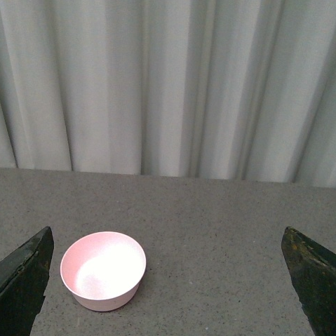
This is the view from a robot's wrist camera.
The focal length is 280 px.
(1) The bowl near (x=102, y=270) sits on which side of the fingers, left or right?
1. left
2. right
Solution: 1
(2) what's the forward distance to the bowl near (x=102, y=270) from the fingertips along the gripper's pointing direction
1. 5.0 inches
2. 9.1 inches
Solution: 2
